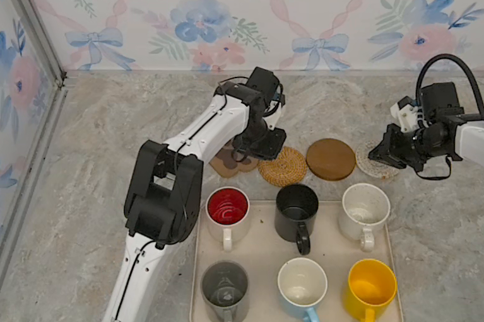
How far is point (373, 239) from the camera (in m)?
0.85
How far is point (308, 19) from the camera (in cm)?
114.4
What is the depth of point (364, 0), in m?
1.10
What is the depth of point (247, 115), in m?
0.79
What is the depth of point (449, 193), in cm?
101.2
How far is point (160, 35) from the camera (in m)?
1.18
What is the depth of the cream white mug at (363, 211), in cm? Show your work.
Opposite edges: (348, 236), (378, 186)
Real size ≈ 11.6 cm
Size in pixels = √((378 − 348)² + (236 − 186)²) = 58 px
Focal length ≈ 470 px
Distance from the camera = focal length × real size / size in pixels = 470 × 11.6 / 58 = 94.0 cm
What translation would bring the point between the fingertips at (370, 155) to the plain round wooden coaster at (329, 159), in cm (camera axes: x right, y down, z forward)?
-7.8, 1.4, 5.9
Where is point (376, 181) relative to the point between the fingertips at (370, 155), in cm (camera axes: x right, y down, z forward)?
1.9, 6.0, 2.7
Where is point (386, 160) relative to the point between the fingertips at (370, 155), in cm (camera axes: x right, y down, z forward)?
1.2, 0.4, -7.9
